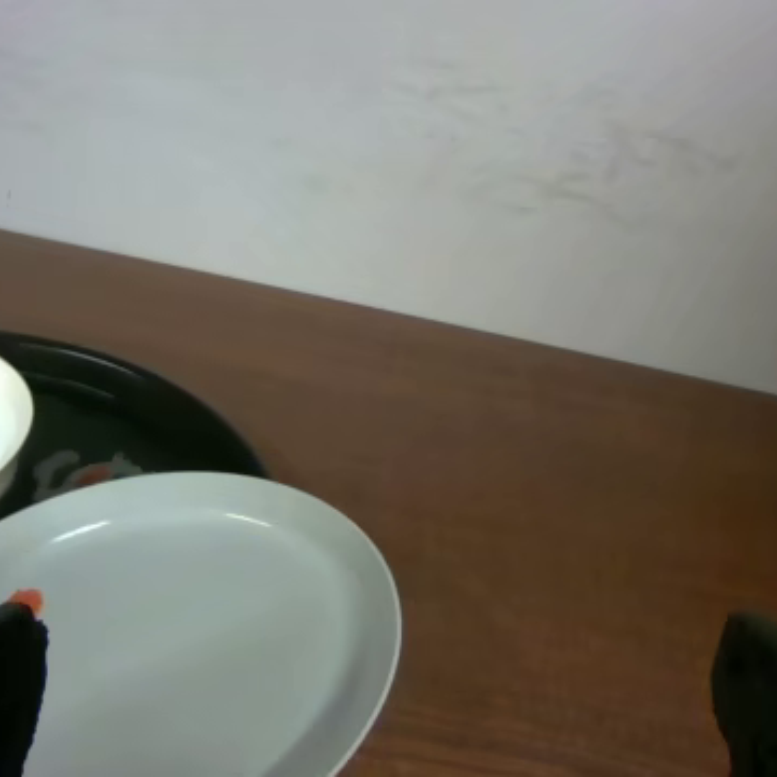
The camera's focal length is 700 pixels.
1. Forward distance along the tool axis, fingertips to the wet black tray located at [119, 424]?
28.0cm
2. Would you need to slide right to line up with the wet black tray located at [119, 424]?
no
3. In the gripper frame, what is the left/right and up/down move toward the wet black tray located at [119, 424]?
left by 14.7cm, down by 11.4cm
